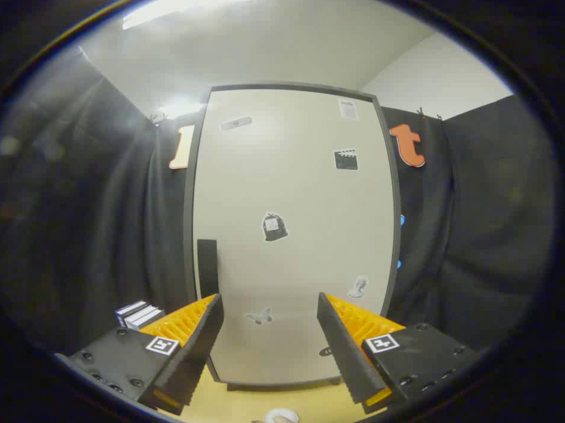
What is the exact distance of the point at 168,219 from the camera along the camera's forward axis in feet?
2.702

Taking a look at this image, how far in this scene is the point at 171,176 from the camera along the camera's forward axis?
885mm

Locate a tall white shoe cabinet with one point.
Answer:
[294, 235]

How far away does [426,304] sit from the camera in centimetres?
70.3

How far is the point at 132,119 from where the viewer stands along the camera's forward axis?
0.681 metres

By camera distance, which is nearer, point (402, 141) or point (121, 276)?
point (121, 276)

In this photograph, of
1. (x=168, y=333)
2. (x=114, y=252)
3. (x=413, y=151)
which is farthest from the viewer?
(x=413, y=151)

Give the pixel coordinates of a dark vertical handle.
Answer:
(207, 265)

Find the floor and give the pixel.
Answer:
(270, 398)

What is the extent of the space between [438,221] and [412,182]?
244 mm

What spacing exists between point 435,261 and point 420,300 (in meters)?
0.251

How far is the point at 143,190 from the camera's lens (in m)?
0.816

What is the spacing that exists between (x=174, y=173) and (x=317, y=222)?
943mm

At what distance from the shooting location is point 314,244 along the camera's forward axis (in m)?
0.205

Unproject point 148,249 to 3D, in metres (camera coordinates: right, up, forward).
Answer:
(-0.645, -0.204, 0.763)

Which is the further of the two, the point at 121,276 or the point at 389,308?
the point at 389,308

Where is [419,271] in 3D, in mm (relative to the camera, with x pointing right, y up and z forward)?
(653, -315, 714)

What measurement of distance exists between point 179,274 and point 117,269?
0.307 metres

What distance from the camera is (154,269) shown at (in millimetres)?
746

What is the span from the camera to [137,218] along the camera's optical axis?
75.2 centimetres
